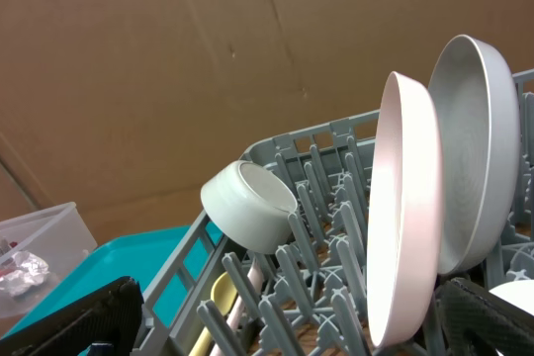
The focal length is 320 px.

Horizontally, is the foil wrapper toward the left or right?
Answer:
left
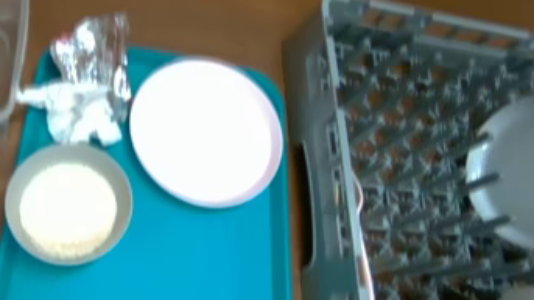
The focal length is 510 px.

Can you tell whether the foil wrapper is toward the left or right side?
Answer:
left
